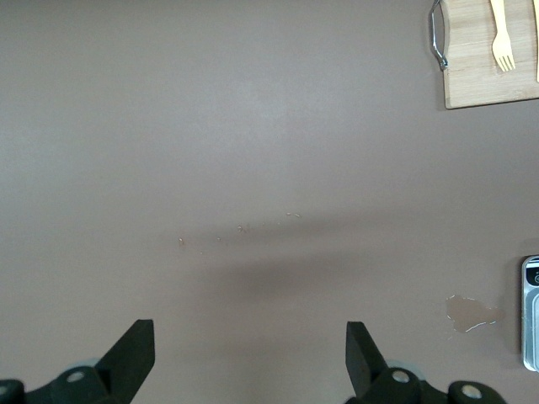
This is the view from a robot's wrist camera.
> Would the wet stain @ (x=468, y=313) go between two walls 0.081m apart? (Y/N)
Y
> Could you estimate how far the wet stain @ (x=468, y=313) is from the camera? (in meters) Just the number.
0.561
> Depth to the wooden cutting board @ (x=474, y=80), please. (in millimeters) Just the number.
502
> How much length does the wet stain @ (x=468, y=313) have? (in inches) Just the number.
3.4
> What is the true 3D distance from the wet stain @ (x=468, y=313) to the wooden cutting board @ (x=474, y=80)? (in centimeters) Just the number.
38.7
